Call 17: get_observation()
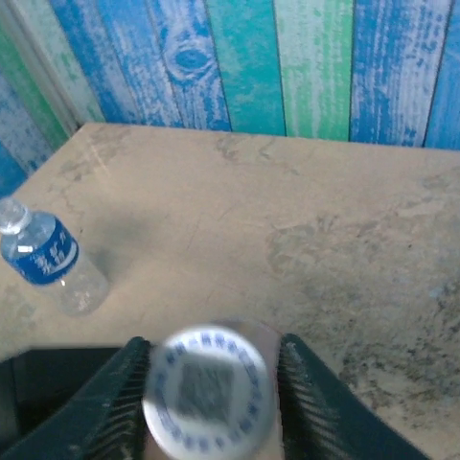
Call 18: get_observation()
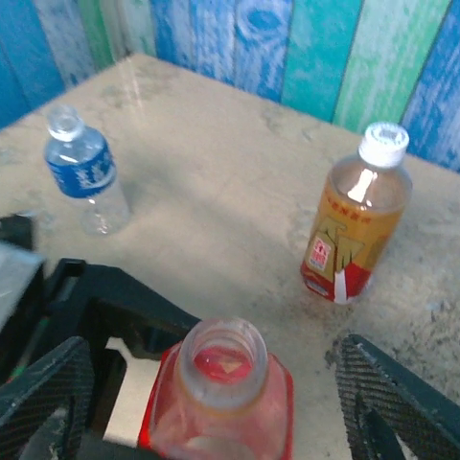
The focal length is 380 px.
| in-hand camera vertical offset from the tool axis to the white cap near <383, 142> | Up by 0.6 cm |
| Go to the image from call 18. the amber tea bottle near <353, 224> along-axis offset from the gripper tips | 19.3 cm |
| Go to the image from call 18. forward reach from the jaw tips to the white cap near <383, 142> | 18.7 cm |
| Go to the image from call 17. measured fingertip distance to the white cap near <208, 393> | 1.6 cm |
